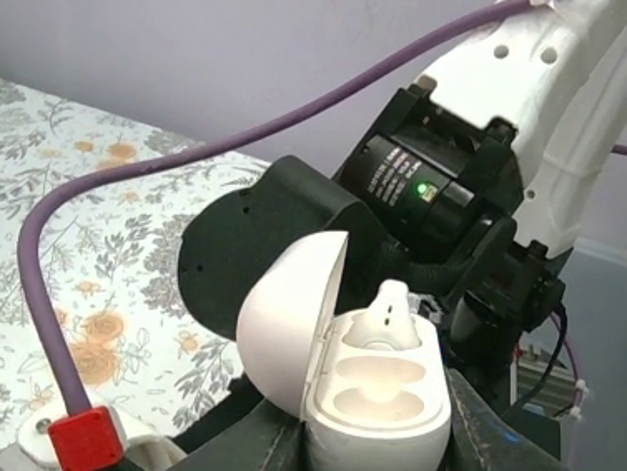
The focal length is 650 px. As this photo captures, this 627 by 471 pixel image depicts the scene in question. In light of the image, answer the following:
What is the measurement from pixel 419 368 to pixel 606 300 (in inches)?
26.10

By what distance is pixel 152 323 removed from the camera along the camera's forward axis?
543 millimetres

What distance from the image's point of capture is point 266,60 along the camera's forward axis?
78.2cm

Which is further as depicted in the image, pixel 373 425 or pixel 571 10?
pixel 571 10

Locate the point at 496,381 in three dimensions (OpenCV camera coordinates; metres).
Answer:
(0.159, 0.127, 0.545)

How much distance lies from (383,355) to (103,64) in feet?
2.623

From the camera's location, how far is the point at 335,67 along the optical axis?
0.766 metres

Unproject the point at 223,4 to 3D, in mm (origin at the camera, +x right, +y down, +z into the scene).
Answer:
(-97, -254, 763)

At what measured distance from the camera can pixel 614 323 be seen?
26.22 inches

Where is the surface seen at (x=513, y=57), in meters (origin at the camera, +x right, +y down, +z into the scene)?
(0.091, -0.080, 0.296)

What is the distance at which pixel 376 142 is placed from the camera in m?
0.304

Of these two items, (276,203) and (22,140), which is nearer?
(276,203)

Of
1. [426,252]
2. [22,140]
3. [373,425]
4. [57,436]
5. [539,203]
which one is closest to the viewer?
[373,425]

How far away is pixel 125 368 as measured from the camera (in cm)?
49.9

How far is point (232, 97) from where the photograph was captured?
81.6 centimetres

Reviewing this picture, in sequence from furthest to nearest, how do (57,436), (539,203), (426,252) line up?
1. (539,203)
2. (426,252)
3. (57,436)

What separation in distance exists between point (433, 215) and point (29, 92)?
684mm

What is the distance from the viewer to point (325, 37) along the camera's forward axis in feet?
2.468

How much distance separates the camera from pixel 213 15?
2.535 ft

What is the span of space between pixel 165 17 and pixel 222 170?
187 mm

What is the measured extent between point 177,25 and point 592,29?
1.915 ft

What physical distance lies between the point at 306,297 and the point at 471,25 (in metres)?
0.241

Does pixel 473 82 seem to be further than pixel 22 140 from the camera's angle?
No
